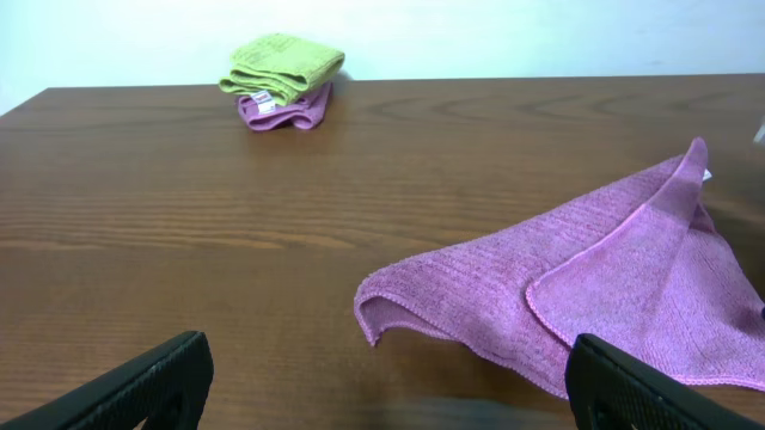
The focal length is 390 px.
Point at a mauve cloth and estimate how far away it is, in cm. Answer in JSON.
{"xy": [304, 112], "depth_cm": 46.2}
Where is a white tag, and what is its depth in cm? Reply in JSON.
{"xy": [261, 97], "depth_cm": 45.8}
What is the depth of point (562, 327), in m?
0.245
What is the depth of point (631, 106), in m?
0.501
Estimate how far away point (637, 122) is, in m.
0.469
